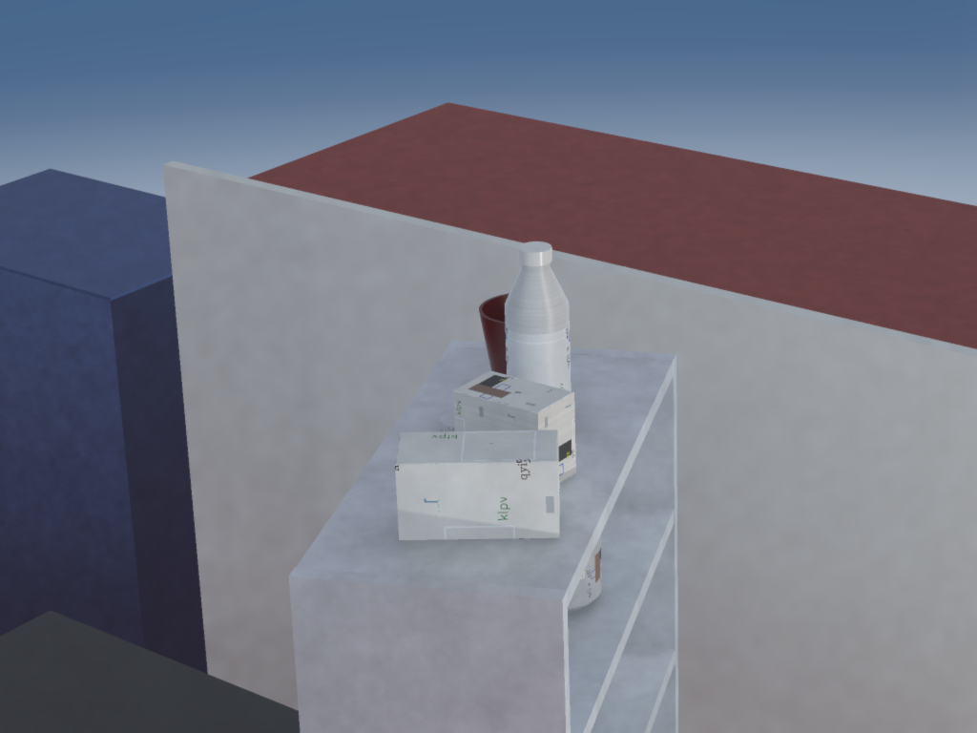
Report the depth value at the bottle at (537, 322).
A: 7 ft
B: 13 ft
A: 7 ft
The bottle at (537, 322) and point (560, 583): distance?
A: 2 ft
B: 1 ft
B: 1 ft
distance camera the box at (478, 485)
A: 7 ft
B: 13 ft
A: 7 ft
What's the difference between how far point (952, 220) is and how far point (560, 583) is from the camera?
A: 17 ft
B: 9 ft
A: 17 ft
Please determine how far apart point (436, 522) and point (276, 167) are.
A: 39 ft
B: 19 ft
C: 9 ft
B: 19 ft
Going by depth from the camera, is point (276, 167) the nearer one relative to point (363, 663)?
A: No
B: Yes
A: No
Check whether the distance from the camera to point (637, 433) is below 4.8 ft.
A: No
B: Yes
A: No
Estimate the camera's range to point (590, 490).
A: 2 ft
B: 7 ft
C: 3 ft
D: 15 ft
B: 7 ft
